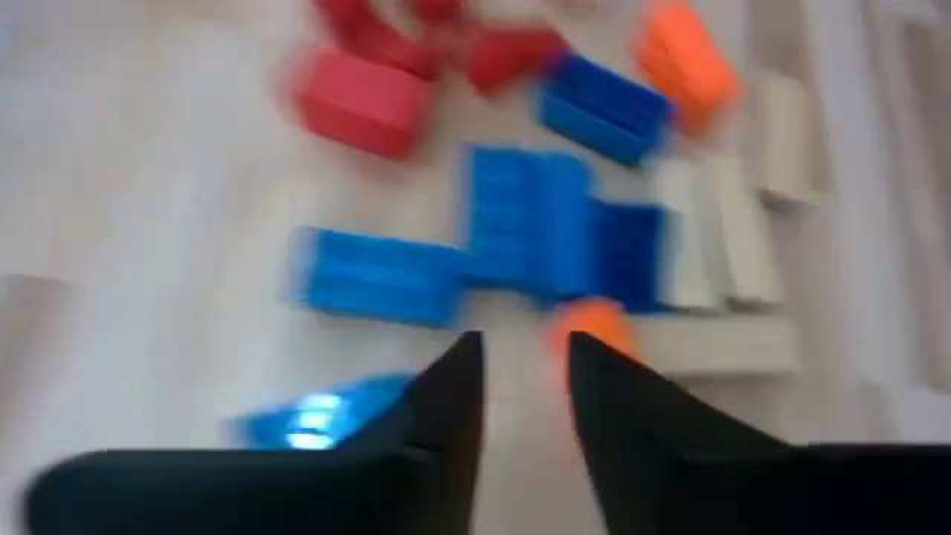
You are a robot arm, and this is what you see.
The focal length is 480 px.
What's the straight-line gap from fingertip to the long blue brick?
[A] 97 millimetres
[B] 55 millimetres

A

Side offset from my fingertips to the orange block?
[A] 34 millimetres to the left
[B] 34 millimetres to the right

B

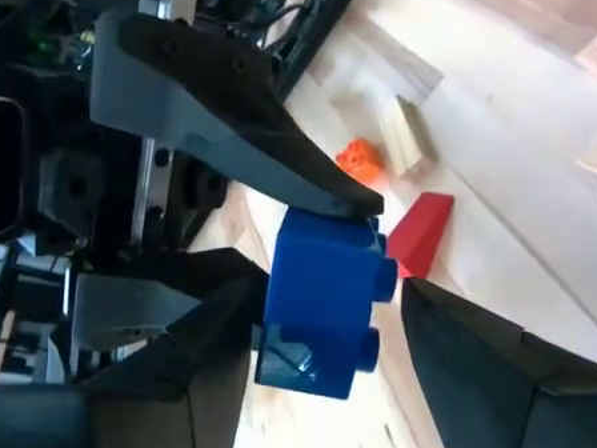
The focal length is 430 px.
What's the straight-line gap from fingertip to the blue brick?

18 millimetres

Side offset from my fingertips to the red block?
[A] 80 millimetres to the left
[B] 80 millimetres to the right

B

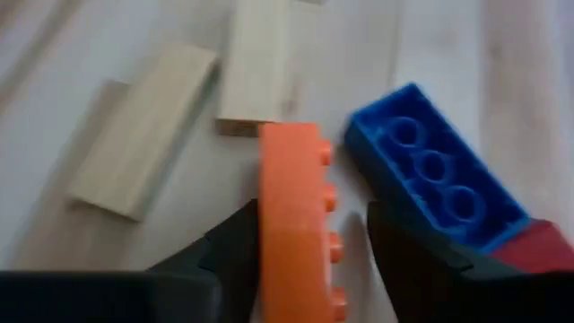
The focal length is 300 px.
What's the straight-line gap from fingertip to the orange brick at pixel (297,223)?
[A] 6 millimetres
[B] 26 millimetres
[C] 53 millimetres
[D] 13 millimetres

B

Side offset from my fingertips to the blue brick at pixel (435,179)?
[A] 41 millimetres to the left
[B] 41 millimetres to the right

B

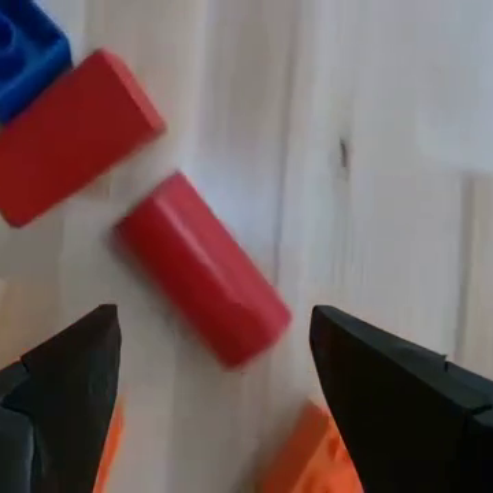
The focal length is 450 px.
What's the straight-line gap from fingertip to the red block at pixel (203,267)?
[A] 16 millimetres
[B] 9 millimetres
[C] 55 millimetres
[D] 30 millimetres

D

